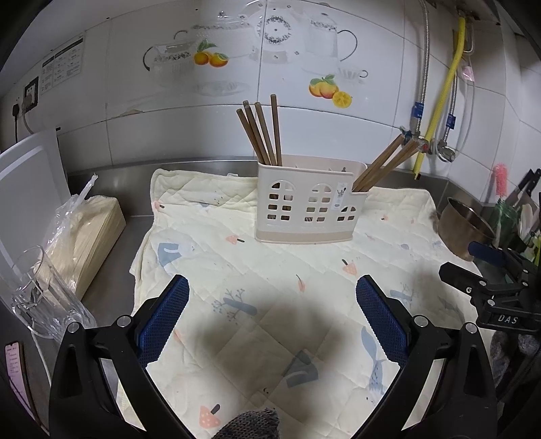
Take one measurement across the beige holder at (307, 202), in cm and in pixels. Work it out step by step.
Actual size ~ 15.4 cm
Edge pixels: (310, 243), (314, 157)
Apparent size = sqrt((314 - 310)**2 + (243 - 157)**2) = 86 px
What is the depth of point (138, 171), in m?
0.356
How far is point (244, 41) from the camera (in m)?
0.278
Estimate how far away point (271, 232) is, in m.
0.359
